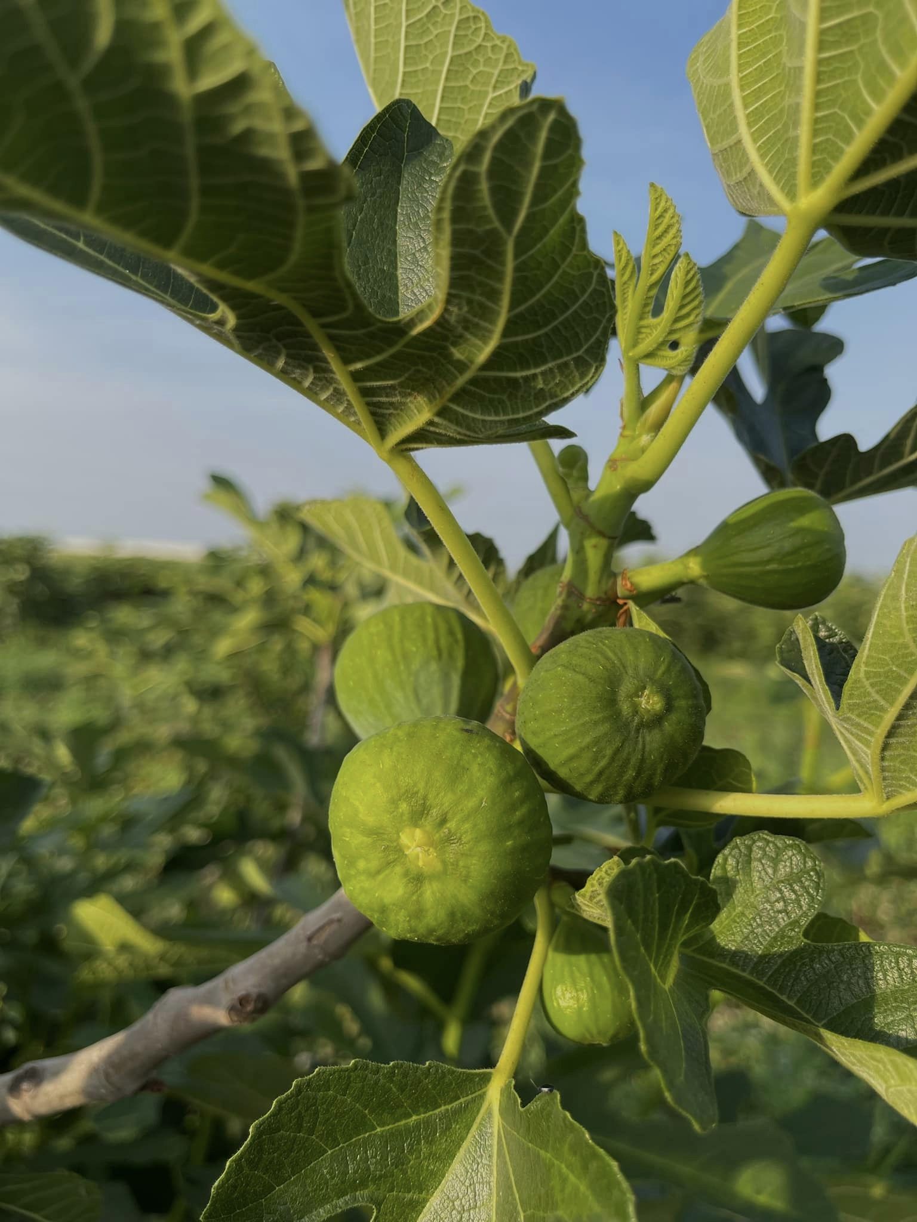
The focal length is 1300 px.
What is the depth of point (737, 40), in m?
0.280
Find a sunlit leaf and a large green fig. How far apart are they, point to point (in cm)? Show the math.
Sunlit leaf: at (664, 977), depth ≈ 26.3 cm
Large green fig: at (439, 830), depth ≈ 26.9 cm
Gap across the image ≈ 5.4 cm
Depth gap = 26.9 - 26.3 = 0.6 cm
Total distance = sqrt(gap across the image^2 + depth gap^2) = sqrt(5.4^2 + 0.6^2) = 5.4 cm
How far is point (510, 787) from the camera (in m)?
0.271
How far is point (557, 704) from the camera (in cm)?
27.8
